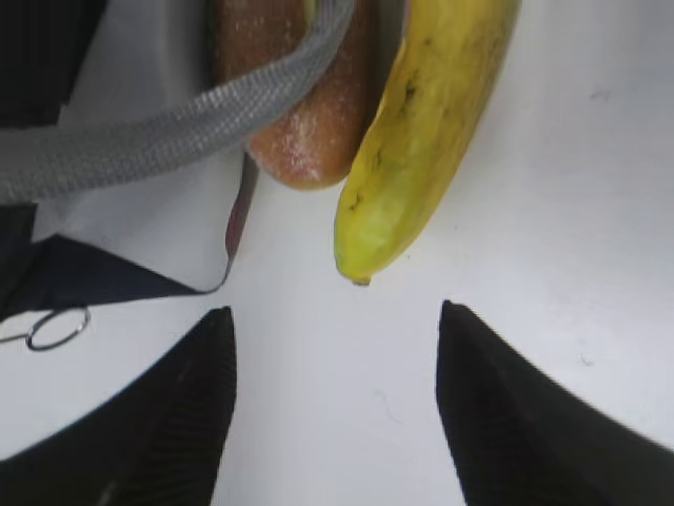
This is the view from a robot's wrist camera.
1. Told to pick the object farther left in the photo, which should the robot choose: the bread located at [300, 117] or the banana located at [421, 138]?
the bread
2. If a cloth were dragged sideways across the view toward the left, which would be the final one it met, the banana located at [421, 138] or the bread located at [300, 117]?
the bread
